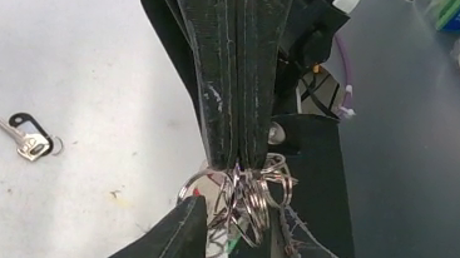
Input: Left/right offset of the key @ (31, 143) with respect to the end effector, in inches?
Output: Roughly 7.6 in left for the key @ (31, 143).
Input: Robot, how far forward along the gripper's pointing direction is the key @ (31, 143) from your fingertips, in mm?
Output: Approx. 196 mm.
